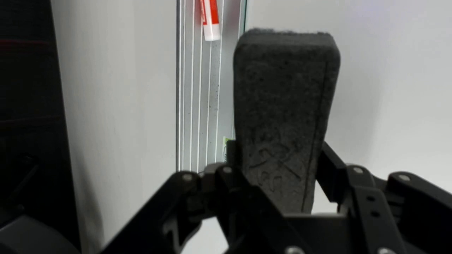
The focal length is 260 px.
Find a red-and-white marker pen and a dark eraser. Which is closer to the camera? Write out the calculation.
Red-and-white marker pen: at (210, 24), depth ≈ 28.8 cm
Dark eraser: at (286, 62), depth ≈ 11.7 cm
Depths: 11.7 < 28.8
Closer to the camera: dark eraser
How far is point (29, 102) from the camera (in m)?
1.066
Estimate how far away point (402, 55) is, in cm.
23.3
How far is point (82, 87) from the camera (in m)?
0.818
